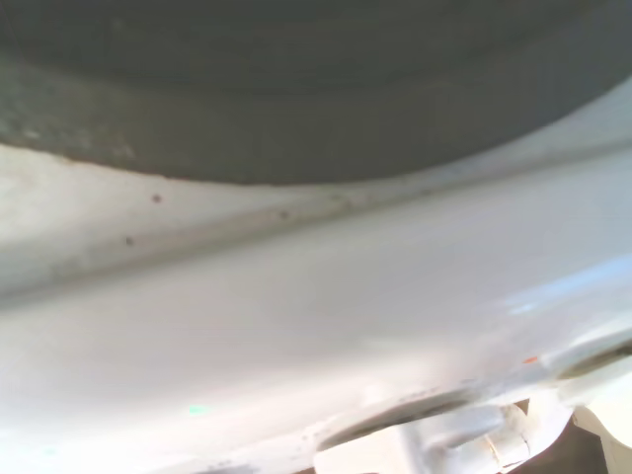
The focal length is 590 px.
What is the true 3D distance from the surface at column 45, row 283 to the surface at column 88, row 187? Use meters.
Approx. 0.017 m.
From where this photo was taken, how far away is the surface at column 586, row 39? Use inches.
Approx. 4.1 in.
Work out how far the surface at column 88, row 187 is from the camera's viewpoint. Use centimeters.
Approx. 9.6 cm.
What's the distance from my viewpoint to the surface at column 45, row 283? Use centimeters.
Approx. 9.5 cm.
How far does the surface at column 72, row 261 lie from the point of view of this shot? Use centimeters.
Approx. 9.6 cm.
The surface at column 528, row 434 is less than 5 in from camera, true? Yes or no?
No.
